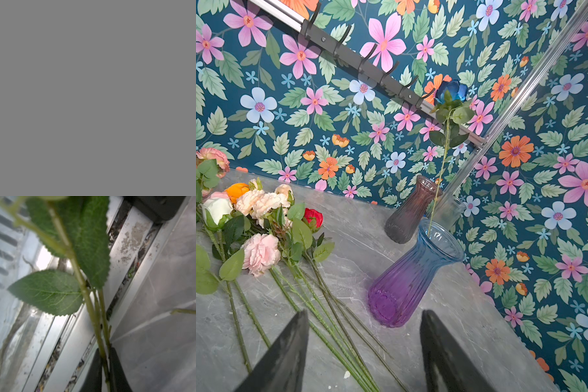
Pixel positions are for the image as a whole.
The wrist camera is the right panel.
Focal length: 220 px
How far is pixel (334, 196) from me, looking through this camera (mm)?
Approximately 764 mm.

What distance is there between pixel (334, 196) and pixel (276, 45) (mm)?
Approximately 438 mm.

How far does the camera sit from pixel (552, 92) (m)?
Approximately 0.875 m.

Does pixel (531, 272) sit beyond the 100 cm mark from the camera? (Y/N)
N.

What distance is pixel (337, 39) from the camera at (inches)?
Approximately 21.9 in.

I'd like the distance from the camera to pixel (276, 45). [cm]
Approximately 50.4 cm.

